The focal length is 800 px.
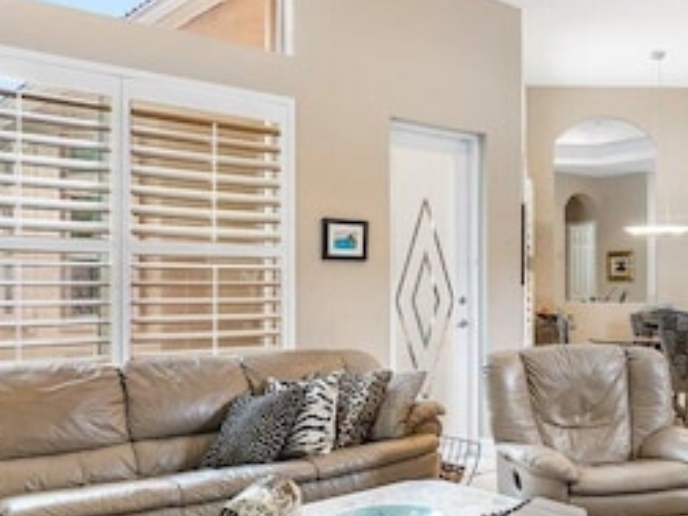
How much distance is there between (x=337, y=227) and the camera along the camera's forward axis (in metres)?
4.91

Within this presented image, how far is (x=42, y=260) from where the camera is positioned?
4.22 meters

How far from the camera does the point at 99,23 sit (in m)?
4.32

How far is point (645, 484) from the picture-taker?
2.96 metres

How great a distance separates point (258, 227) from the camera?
4.73 m

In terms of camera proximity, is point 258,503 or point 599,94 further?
point 599,94

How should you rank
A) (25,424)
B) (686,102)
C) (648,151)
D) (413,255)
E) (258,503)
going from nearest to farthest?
(258,503) < (25,424) < (413,255) < (686,102) < (648,151)

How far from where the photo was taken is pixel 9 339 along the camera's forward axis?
413cm

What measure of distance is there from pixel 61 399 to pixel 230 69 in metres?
1.92

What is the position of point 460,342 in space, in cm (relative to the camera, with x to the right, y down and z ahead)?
(82, 59, 550)

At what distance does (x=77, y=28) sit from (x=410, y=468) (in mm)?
2636

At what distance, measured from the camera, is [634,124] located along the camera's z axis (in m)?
7.50

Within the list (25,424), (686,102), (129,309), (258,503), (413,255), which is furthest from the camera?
(686,102)

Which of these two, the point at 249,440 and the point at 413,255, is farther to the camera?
the point at 413,255

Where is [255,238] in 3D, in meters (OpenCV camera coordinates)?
(-0.44, -0.10, 4.71)

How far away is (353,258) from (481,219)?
1070mm

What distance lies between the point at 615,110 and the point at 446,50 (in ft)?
9.57

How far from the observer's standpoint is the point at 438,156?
5.55 m

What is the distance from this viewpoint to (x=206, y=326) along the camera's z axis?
455 cm

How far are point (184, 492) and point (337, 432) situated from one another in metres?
0.76

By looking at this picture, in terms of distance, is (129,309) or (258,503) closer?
(258,503)

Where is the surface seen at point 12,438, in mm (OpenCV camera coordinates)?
(-1289, 748, 3655)

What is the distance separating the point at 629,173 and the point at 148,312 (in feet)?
26.4
